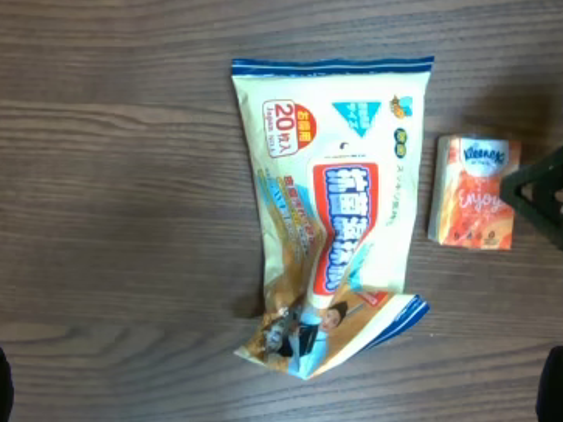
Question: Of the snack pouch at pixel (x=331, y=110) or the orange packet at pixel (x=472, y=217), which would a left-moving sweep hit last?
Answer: the snack pouch

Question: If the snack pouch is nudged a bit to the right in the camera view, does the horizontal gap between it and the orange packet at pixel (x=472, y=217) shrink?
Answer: yes

